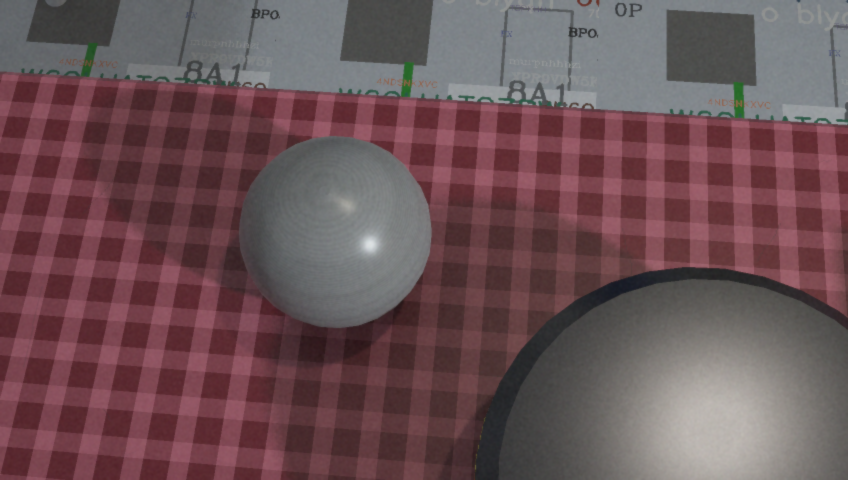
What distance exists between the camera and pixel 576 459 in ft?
0.60

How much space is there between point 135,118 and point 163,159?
0.01 metres

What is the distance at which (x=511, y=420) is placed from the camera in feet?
0.61

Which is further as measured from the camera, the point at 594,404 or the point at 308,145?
the point at 308,145

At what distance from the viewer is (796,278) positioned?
231 mm

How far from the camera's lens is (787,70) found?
3.993 feet

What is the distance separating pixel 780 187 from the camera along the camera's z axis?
0.24 metres

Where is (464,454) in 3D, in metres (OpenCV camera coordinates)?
(0.008, 0.045, 0.219)

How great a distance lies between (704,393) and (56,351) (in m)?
0.14

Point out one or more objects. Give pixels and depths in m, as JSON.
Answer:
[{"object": "ball", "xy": [335, 231], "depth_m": 0.198}]

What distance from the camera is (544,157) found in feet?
0.80

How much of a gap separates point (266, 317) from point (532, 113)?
0.260 feet

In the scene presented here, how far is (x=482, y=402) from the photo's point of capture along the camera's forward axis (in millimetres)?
223

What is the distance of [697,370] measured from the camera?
188 millimetres

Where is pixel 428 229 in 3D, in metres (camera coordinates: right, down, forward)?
(0.001, -0.002, 0.213)

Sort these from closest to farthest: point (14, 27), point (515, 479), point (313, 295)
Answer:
point (515, 479), point (313, 295), point (14, 27)

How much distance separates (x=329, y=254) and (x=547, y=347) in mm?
44

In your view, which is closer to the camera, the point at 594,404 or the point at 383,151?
the point at 594,404
